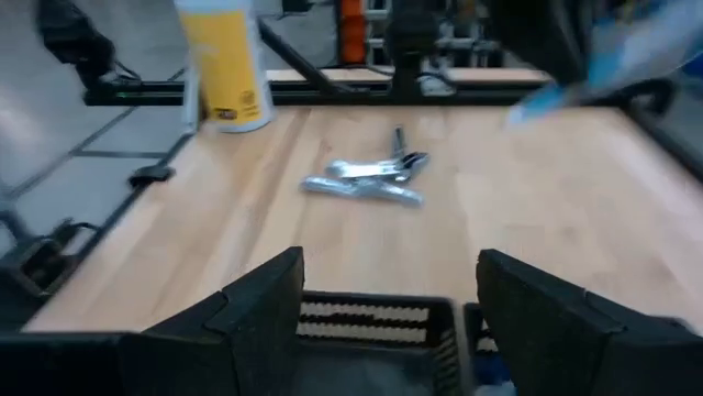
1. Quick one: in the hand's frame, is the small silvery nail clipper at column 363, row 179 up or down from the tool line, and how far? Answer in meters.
down 0.079 meters
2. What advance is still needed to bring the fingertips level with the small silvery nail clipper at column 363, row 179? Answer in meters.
0.335 meters
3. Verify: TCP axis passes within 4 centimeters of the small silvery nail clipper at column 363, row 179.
nope
